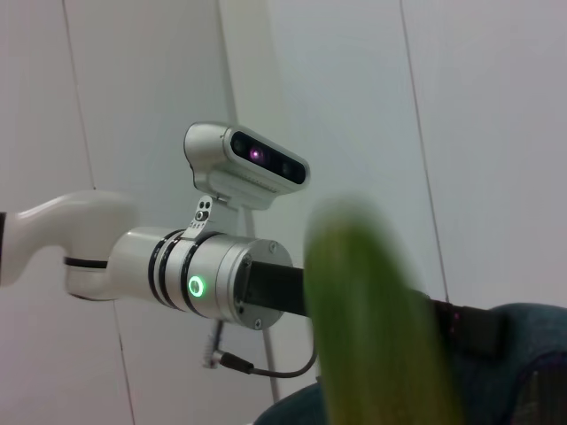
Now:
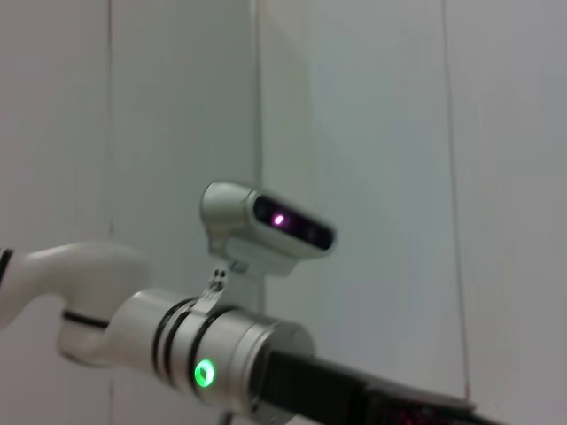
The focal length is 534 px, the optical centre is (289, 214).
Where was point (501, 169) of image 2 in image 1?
[456, 96]
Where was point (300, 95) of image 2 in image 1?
[263, 38]
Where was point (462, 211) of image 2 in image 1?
[425, 139]
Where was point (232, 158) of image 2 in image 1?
[204, 109]
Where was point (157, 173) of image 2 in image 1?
[131, 132]
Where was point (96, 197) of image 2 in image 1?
[74, 162]
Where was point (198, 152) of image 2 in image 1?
[169, 107]
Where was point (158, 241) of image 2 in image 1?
[141, 199]
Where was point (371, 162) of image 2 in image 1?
[338, 100]
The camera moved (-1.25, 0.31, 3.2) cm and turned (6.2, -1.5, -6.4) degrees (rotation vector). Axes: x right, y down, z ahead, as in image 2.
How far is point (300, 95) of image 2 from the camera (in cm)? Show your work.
Match in image 1: (263, 38)
Lens distortion: small
Corrected for the turn = (263, 38) rotated by (-6.2, 1.5, 6.4) degrees = (294, 99)
Parallax in x = 294 - 300 = -6 px, too small to triangulate
Depth ≈ 103.4 cm
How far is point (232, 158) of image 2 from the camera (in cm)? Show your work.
Match in image 1: (204, 109)
Lens distortion: small
Corrected for the turn = (204, 109) rotated by (-6.2, 1.5, 6.4) degrees = (228, 160)
Parallax in x = 228 - 232 = -4 px, too small to triangulate
Depth ≈ 130.9 cm
